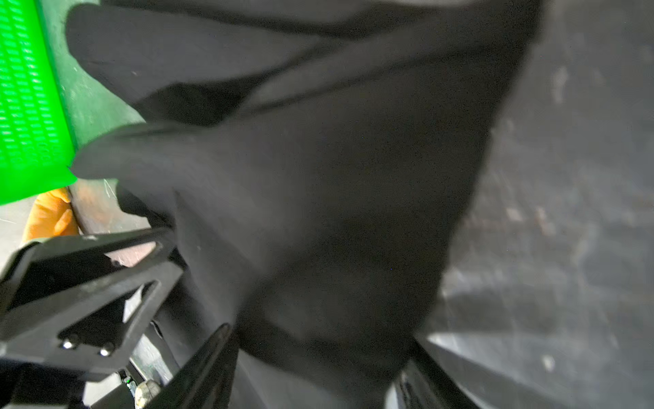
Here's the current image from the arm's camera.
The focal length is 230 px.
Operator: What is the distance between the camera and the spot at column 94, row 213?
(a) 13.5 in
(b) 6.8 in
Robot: (a) 13.5 in
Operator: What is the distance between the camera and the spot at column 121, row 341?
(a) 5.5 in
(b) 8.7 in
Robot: (a) 5.5 in
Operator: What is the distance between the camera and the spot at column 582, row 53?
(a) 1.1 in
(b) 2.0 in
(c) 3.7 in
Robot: (b) 2.0 in
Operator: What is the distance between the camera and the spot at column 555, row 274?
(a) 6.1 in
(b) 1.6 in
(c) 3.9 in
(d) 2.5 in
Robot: (d) 2.5 in
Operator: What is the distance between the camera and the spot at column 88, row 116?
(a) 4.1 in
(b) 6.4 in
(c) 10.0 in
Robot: (c) 10.0 in
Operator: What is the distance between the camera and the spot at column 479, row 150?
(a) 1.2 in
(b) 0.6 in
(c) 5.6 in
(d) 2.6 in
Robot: (d) 2.6 in
